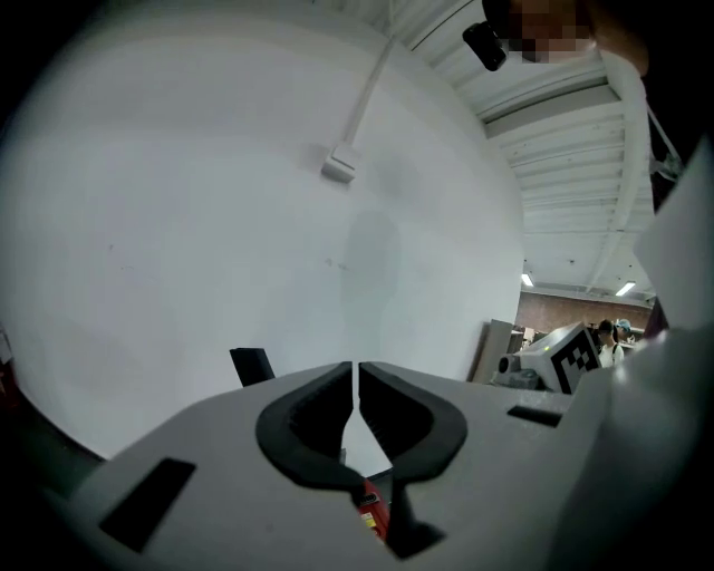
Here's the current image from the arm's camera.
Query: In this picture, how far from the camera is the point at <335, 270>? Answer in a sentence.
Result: The range from the camera to the point at <335, 270> is 43.1 cm.
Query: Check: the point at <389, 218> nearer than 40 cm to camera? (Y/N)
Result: N
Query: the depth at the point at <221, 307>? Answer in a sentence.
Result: The distance from the camera to the point at <221, 307> comes out to 31.4 cm.
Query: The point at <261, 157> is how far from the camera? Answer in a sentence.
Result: The image puts the point at <261, 157> at a depth of 32.1 cm.
